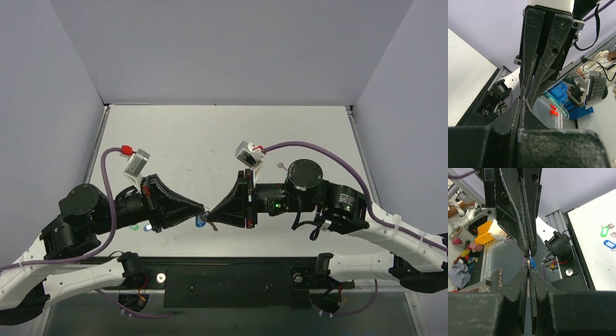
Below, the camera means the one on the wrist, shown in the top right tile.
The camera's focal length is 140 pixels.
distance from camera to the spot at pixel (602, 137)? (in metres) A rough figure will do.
~2.31 m

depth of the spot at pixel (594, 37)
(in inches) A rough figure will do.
~28 in

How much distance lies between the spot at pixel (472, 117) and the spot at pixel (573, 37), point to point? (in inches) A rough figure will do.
~20 in

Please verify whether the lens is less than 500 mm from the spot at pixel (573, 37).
yes

